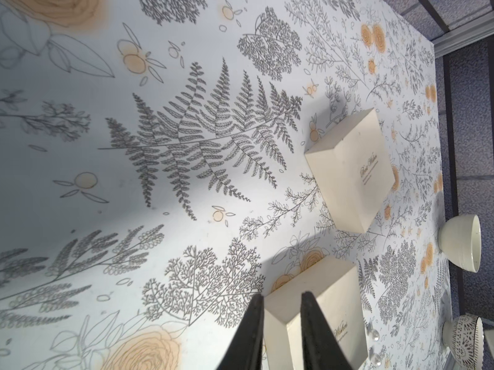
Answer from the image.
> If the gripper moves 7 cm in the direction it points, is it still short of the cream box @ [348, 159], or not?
yes
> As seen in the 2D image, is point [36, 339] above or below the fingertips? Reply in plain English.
In the 2D image, point [36, 339] is below the fingertips.
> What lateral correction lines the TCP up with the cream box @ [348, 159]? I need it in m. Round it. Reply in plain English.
The TCP must translate sideways to align with the cream box @ [348, 159], by 0.06 m right.
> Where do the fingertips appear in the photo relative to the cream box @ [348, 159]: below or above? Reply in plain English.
In the photo, the fingertips are below the cream box @ [348, 159].
